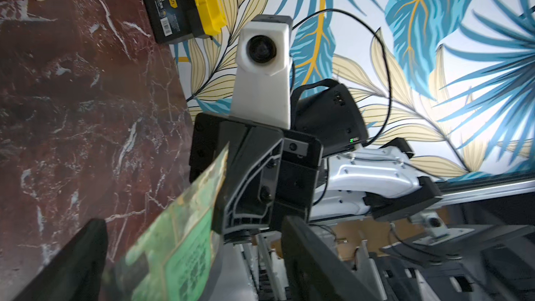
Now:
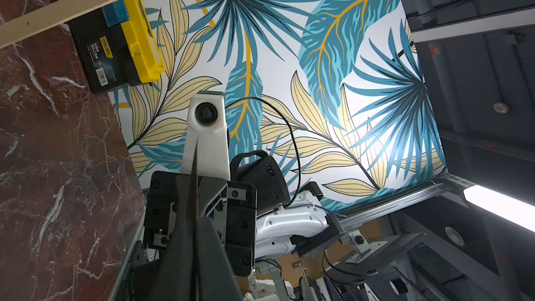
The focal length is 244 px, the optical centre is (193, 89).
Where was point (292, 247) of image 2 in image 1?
[365, 208]
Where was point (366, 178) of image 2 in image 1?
[455, 157]
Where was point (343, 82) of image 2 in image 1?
[442, 43]
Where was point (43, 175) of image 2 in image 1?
[119, 109]
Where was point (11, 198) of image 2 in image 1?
[96, 123]
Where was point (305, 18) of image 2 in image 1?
out of view
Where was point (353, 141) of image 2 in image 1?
[444, 114]
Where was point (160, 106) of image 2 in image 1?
[219, 62]
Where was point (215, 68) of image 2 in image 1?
hidden
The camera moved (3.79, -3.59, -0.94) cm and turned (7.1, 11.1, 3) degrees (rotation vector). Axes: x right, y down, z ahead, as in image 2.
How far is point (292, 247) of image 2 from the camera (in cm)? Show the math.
Match in image 1: (365, 208)
Lens distortion: small, but non-square pixels can throw off triangulation
Depth by eye ≈ 47.3 cm
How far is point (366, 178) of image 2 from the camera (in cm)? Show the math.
Match in image 1: (455, 157)
Lens distortion: small, but non-square pixels can throw off triangulation
Depth by eye ≈ 79.7 cm
